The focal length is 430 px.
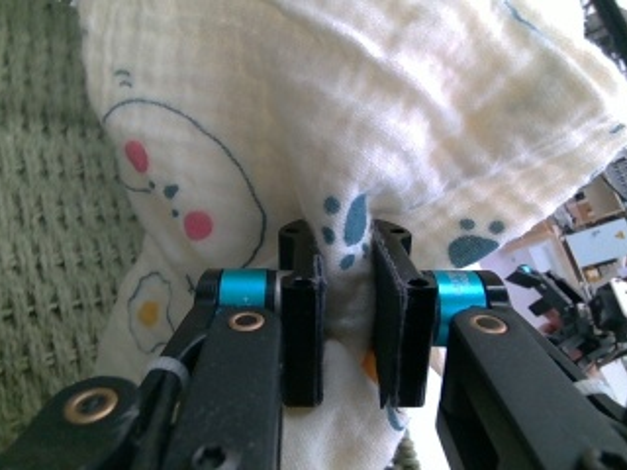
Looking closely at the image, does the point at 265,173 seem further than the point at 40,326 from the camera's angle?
No

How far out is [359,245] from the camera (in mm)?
96

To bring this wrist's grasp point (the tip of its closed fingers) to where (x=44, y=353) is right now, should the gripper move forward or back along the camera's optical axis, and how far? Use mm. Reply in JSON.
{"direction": "forward", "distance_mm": 76}

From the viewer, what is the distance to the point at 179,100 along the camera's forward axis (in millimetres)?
108

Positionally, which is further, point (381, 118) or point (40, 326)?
point (40, 326)

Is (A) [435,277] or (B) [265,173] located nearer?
(A) [435,277]

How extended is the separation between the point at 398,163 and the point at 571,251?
5.716 m

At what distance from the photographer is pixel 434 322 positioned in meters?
0.078

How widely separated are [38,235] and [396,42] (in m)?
0.194

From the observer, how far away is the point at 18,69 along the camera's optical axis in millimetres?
224

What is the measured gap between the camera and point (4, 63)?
220 millimetres

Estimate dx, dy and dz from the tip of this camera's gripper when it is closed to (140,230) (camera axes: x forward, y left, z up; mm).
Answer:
(132, 107, 10)

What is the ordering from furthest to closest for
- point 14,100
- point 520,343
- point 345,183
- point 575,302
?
1. point 575,302
2. point 14,100
3. point 345,183
4. point 520,343

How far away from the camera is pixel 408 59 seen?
0.094 meters

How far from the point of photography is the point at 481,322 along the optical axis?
72 mm

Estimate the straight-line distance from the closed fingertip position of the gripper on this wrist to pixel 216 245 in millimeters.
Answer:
34

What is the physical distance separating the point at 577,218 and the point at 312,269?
5.798 metres

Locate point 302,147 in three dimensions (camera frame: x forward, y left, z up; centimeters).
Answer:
(9.5, 0.2, 1.9)

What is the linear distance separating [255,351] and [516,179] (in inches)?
3.19

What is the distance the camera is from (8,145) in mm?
208

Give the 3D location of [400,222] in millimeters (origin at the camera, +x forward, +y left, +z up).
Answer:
(113, -23, 3)

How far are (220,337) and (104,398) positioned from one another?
0.018m

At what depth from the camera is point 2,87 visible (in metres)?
0.215

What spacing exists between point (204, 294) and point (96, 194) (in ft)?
0.612

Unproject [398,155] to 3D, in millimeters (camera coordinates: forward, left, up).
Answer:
(96, -19, 18)

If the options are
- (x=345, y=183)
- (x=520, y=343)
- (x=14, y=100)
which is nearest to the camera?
(x=520, y=343)

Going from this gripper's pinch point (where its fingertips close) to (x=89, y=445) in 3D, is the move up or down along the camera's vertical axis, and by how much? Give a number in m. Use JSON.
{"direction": "down", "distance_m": 0.017}
